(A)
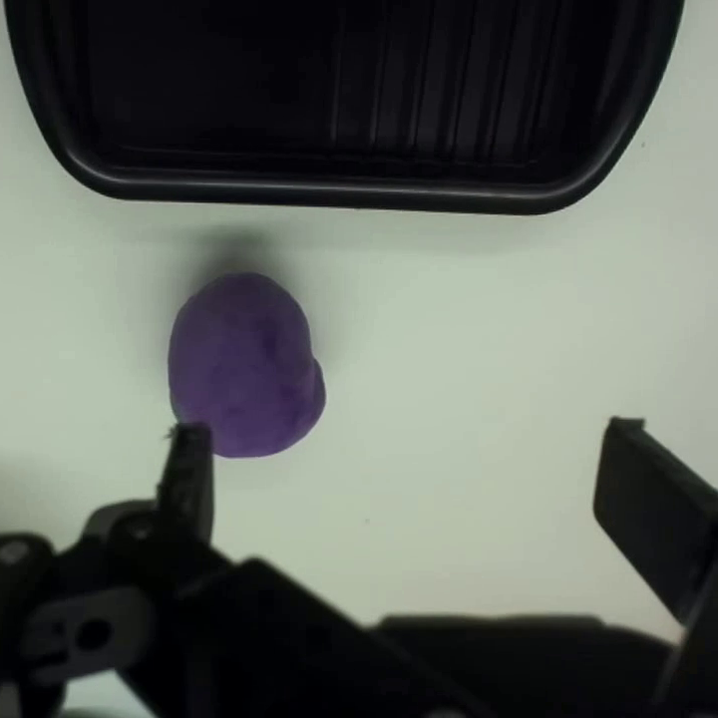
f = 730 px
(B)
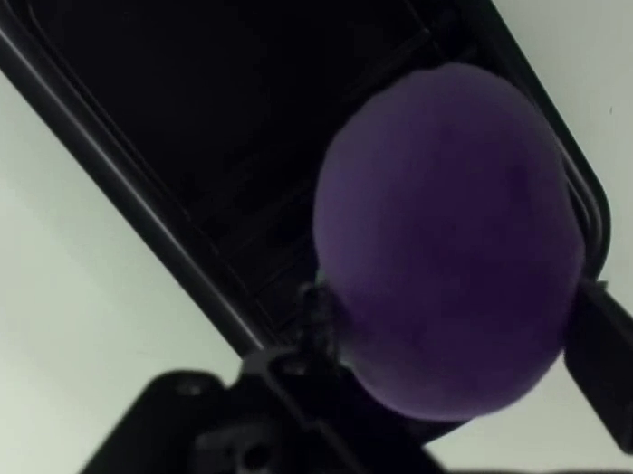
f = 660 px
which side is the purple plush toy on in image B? right
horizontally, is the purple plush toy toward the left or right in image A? left
